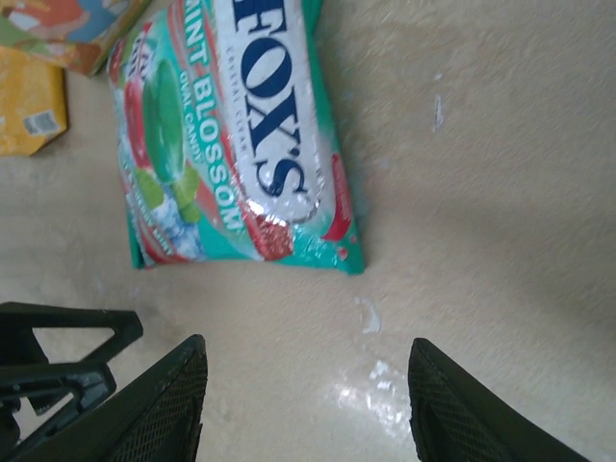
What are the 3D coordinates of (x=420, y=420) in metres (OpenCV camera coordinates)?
(0.026, 0.043, 0.085)

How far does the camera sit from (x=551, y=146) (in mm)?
109

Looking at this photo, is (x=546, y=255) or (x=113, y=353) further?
(x=113, y=353)

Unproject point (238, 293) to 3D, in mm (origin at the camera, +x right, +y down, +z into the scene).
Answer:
(-34, 32, 188)

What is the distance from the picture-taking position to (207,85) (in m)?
0.146

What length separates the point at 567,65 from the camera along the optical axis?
10.6 centimetres

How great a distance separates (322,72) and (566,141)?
0.092 meters

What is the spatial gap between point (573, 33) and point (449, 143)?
1.70 inches

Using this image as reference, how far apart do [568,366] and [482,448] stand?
0.218 ft

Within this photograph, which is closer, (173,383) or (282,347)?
(173,383)

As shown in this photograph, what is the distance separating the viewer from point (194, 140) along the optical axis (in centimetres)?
15.5

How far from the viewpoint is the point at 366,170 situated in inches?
5.69

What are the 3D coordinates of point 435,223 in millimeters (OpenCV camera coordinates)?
(44, -2, 129)

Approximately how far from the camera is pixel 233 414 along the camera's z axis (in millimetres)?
193

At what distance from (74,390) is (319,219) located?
0.124 meters

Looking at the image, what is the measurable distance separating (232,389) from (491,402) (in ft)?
0.506

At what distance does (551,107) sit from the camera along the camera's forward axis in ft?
0.356

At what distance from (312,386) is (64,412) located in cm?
10.4

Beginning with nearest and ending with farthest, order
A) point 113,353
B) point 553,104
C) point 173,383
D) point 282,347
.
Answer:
point 173,383 < point 553,104 < point 282,347 < point 113,353

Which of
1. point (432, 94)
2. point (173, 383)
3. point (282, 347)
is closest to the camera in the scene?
point (173, 383)

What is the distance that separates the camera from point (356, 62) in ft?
0.480

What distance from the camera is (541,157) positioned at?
11.0 cm

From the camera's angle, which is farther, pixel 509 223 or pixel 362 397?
pixel 362 397
